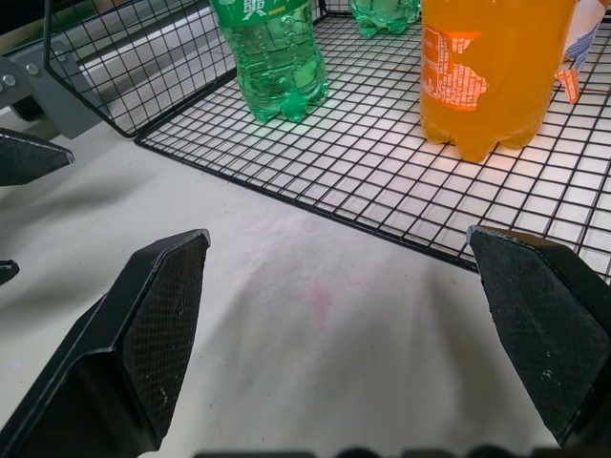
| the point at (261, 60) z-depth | 233 millimetres |
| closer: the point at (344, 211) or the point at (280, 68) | the point at (344, 211) |
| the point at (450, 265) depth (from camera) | 156 millimetres |
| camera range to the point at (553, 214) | 164 millimetres |
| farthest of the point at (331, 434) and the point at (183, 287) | the point at (331, 434) |
